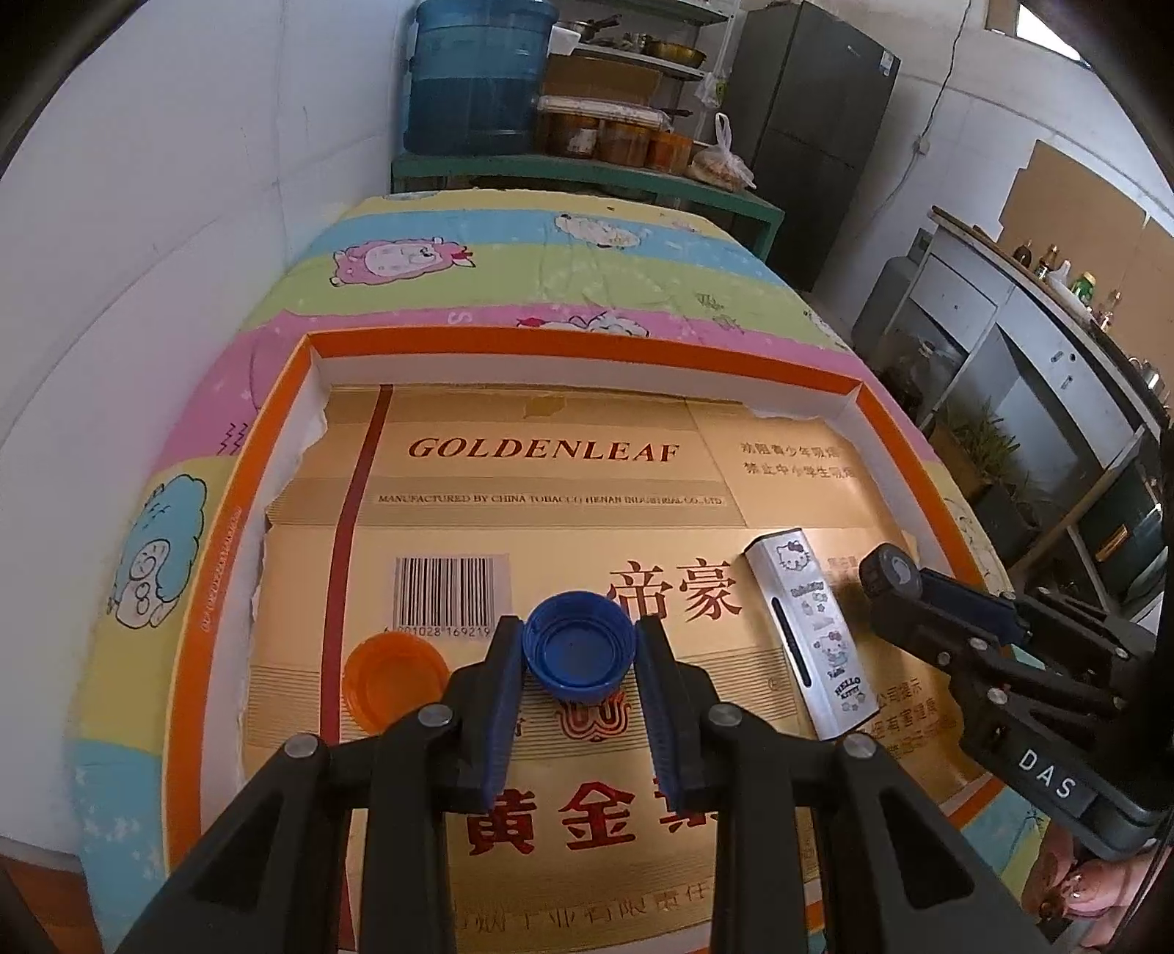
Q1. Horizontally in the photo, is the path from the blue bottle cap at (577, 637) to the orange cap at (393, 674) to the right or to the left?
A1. left

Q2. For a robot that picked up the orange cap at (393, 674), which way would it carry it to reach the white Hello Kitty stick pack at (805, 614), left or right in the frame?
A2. right

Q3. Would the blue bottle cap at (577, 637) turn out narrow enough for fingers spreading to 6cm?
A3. Yes.

